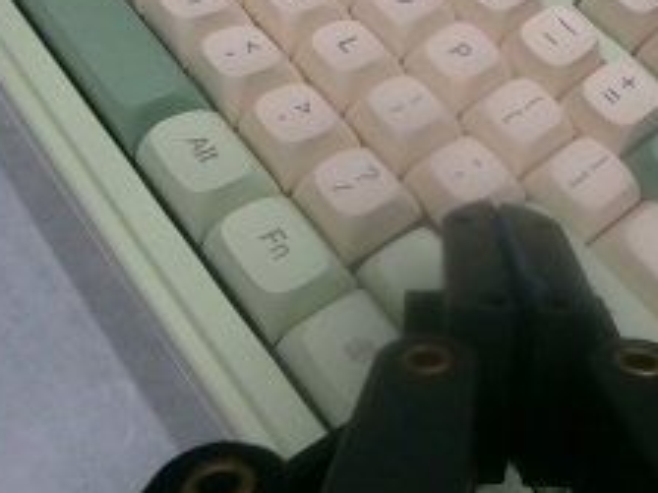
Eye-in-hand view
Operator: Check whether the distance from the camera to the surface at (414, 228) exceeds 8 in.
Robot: No
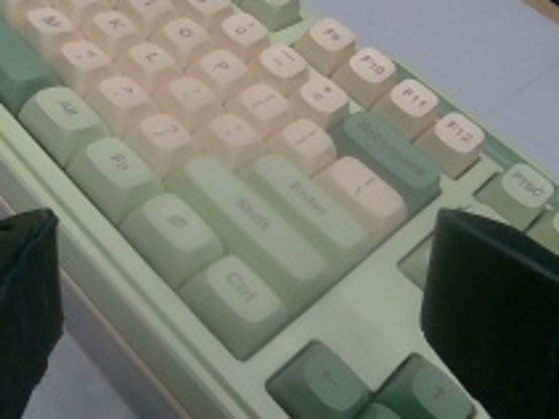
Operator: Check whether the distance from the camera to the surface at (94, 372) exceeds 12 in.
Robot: No
